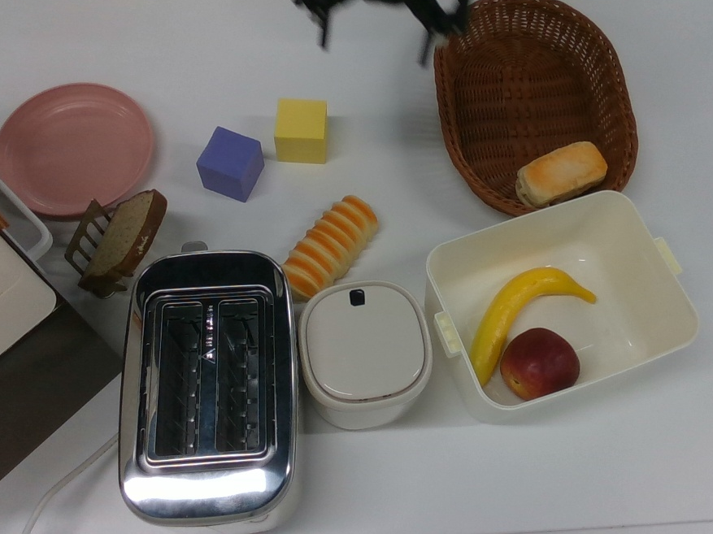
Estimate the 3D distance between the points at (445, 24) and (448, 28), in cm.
0.4
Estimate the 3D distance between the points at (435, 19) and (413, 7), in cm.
2.4
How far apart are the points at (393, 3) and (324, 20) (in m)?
0.064
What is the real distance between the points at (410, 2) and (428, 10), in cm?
1.9
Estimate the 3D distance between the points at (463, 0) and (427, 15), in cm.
3.3
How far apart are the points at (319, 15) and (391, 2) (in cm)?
6.7
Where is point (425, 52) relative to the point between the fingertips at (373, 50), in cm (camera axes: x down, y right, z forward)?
0.7, 4.6, -2.0
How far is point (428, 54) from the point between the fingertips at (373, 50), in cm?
5.2
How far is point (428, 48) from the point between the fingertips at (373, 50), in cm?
5.5
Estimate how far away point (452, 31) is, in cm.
62.1
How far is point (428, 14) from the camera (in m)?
0.605
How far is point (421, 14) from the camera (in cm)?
60.5
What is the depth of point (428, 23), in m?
0.618
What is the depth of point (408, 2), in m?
0.597
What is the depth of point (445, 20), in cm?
62.2
